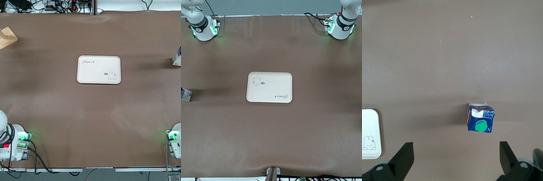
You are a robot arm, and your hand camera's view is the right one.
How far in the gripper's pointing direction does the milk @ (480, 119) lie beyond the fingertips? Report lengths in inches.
9.3 inches
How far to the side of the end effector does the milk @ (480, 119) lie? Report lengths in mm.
right: 52 millimeters
